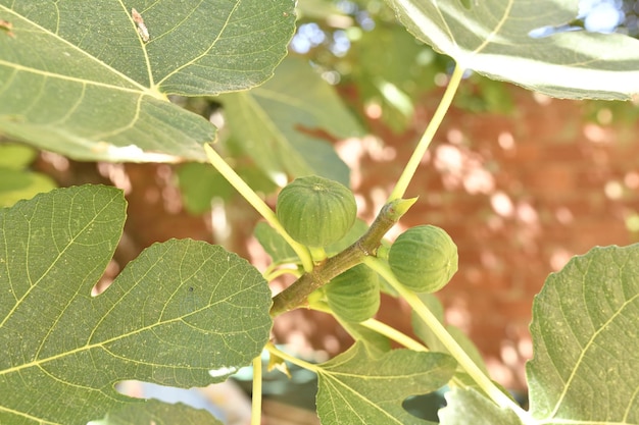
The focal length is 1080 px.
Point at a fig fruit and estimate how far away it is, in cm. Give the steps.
Position in the image: (315, 210)
Endpoints: (276, 204), (355, 216)
Size in pixels = √((355 - 276)² + (216 - 204)²) = 80 px
True size ≈ 3.5 cm
Depth = focal length · true size / size in pixels = 1080 · 3.5 / 80 = 47.2 cm
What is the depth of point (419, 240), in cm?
47.2
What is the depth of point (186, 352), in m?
0.462
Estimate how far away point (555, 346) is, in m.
0.479
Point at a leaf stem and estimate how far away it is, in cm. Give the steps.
Position in the image: (446, 338)
Endpoints: (371, 257), (520, 416)
Size in pixels = √((520 - 371)² + (416 - 257)²) = 218 px
True size ≈ 9.6 cm
Depth = focal length · true size / size in pixels = 1080 · 9.6 / 218 = 47.6 cm
